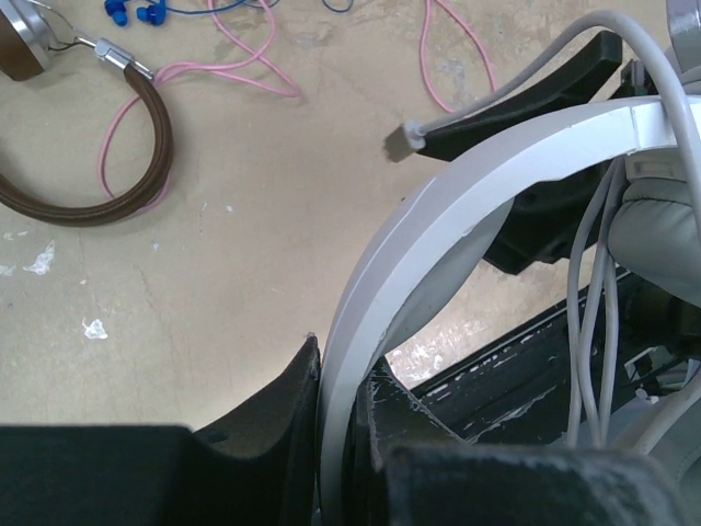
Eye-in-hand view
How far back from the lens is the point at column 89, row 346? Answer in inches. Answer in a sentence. It's about 15.8 inches away.
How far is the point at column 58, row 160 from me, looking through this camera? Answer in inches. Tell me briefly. About 16.0 inches from the camera.
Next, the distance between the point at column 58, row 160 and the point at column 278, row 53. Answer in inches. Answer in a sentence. I'd say 8.6 inches.
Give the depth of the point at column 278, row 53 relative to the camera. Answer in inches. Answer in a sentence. The camera is 18.1 inches from the point at column 278, row 53.
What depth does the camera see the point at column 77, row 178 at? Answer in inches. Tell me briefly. Looks like 16.1 inches.
